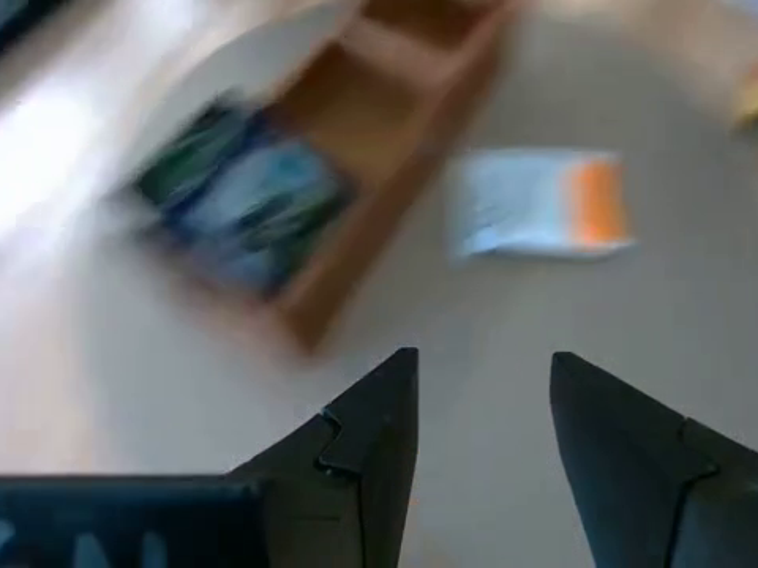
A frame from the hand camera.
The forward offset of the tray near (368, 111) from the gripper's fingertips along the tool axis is 22.3 cm.
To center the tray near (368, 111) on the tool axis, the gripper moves 5.8 cm left and 5.1 cm up.
